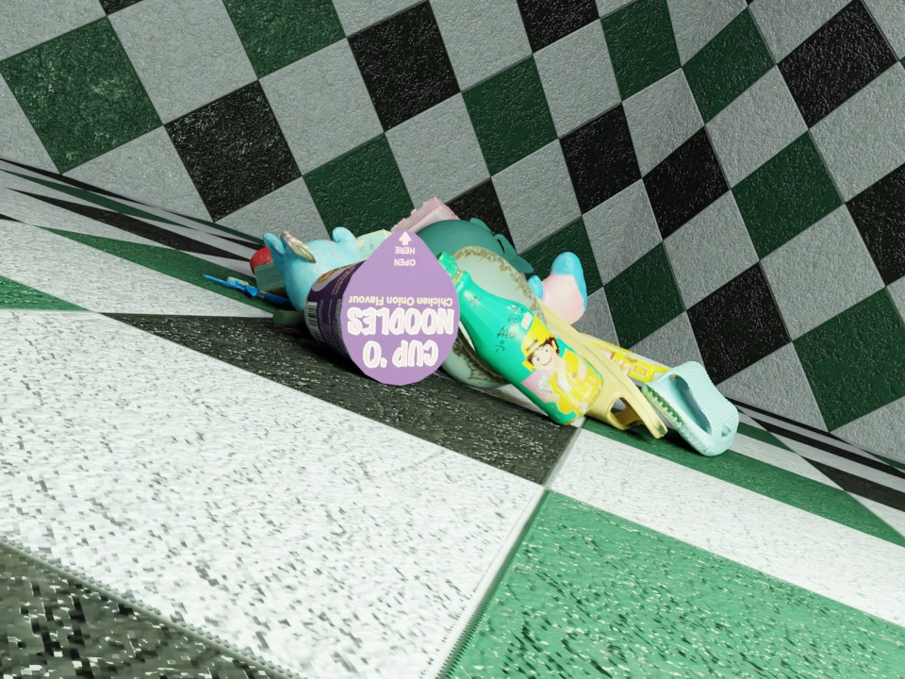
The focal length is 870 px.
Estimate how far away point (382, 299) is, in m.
0.752
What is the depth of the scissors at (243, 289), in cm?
110.9
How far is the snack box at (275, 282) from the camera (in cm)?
119.9
